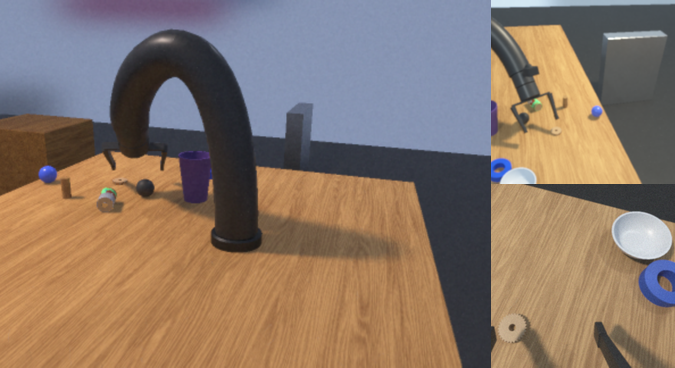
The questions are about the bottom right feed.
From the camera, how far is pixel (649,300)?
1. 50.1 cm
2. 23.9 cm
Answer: 2
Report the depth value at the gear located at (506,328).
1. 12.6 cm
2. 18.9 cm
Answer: 2
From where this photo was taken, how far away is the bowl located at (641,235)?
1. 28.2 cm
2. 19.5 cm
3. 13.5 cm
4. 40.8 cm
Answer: 1
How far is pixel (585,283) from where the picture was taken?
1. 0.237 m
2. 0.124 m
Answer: 1
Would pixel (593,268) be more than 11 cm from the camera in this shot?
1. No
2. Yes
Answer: 2
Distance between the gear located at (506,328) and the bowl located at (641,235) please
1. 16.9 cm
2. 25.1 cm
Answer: 2
